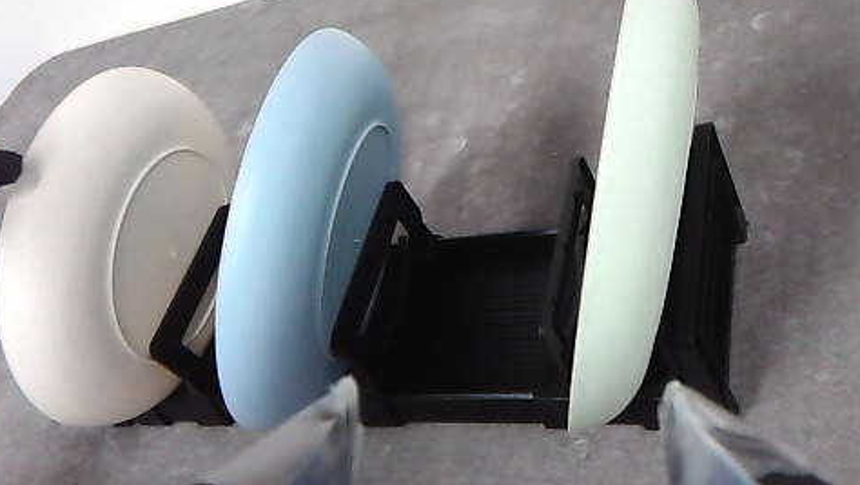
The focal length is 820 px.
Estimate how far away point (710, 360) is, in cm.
34.0
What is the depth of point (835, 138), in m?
0.443
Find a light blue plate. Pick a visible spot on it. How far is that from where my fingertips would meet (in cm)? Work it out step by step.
Where the fingertips would meet: at (512, 408), depth ≈ 13.4 cm
Light blue plate: at (320, 162), depth ≈ 33.8 cm
Ahead = object depth - fingertip depth = 33.8 - 13.4 = 20.4 cm
Right of the fingertips ≈ -8.0 cm
Down from the fingertips ≈ -6.2 cm
Distance = √(ahead² + right² + down²) = √(20.4² + (-8.0)² + (-6.2)²) = 22.8 cm
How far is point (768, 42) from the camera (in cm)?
50.7
